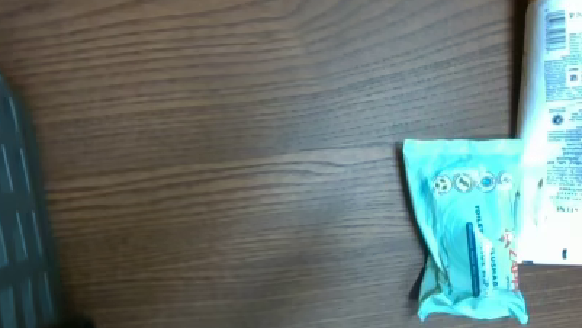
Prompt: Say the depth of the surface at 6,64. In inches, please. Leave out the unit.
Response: 13.3

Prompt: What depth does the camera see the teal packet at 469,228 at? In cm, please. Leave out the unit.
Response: 30.5

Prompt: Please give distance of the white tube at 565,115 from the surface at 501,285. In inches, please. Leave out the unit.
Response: 4.8

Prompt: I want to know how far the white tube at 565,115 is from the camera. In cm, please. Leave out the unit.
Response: 30.2

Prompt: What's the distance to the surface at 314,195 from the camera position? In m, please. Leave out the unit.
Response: 0.335

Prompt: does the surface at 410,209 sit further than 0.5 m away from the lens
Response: No

